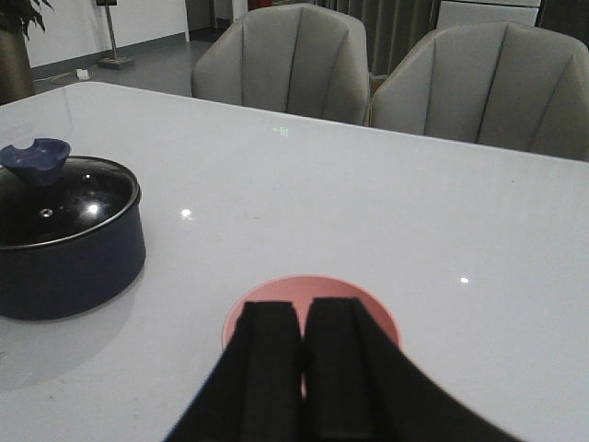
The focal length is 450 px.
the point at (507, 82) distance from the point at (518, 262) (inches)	25.9
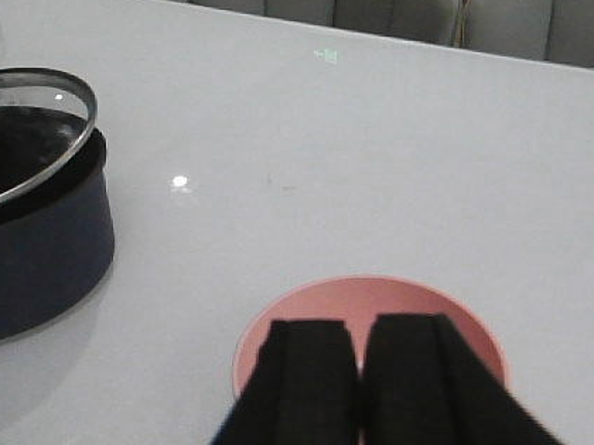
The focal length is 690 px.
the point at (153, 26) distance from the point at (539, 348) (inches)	27.8
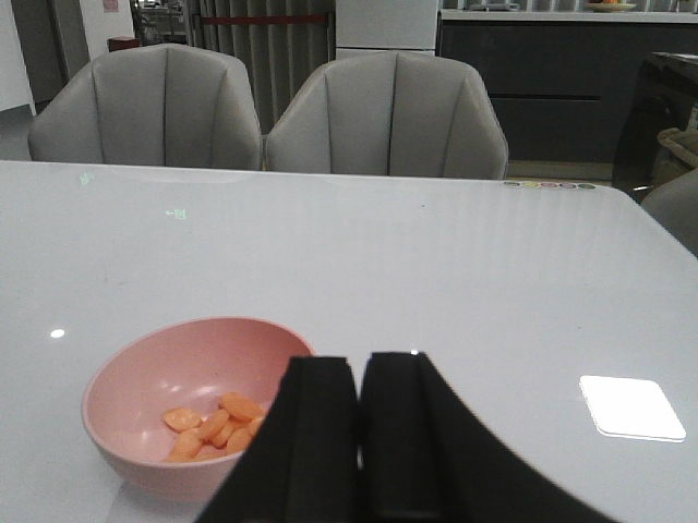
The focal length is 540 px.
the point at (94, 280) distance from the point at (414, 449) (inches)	21.1
